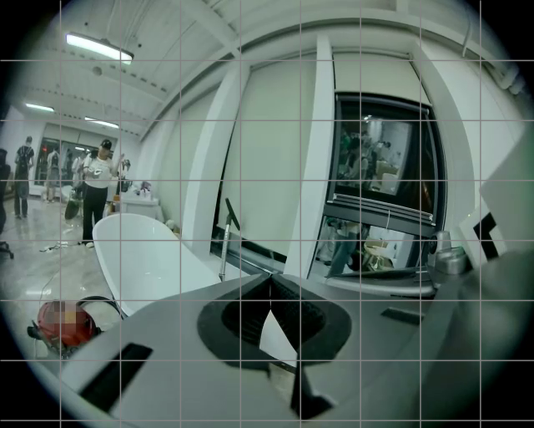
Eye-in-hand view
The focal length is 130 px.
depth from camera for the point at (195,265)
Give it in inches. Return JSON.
{"result_in": 32.2}
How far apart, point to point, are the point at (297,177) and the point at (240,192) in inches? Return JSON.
{"result_in": 18.6}
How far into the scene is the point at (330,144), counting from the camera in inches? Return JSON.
{"result_in": 21.1}
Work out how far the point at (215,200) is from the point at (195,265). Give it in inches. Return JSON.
{"result_in": 23.1}
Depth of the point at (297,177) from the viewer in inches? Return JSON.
{"result_in": 30.1}
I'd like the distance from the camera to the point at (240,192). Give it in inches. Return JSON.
{"result_in": 39.4}
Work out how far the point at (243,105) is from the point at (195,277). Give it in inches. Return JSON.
{"result_in": 63.9}
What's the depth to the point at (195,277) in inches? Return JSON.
{"result_in": 29.7}
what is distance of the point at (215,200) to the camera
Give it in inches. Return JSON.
{"result_in": 43.7}
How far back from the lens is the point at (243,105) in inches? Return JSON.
{"result_in": 41.6}
